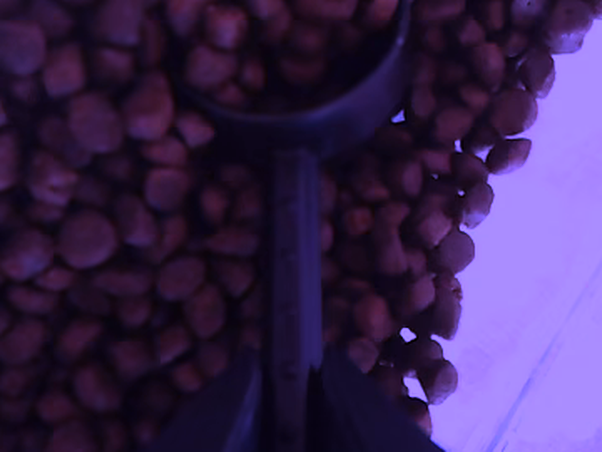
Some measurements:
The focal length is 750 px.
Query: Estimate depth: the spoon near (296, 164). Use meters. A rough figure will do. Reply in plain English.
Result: Around 0.13 metres.
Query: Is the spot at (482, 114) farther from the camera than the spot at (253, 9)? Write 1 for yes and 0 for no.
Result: 1
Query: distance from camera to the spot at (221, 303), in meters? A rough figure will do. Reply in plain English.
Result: It's about 0.14 metres away.
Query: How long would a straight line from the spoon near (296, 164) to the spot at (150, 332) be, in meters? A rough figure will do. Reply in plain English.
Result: I'd say 0.04 metres.
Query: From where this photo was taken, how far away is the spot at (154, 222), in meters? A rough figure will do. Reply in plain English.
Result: It's roughly 0.13 metres from the lens.
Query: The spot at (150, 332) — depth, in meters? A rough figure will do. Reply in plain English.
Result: Approximately 0.14 metres.
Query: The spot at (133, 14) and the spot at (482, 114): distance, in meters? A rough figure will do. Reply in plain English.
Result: That's roughly 0.08 metres.
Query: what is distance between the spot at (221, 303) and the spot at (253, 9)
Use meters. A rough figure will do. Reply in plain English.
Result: Around 0.05 metres, point to point.
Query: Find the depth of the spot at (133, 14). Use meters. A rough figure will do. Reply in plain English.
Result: Close to 0.12 metres.
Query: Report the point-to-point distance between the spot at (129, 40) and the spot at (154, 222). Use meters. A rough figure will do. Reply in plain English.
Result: The distance is about 0.03 metres.
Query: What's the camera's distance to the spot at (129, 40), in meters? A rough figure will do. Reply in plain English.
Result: Close to 0.12 metres.
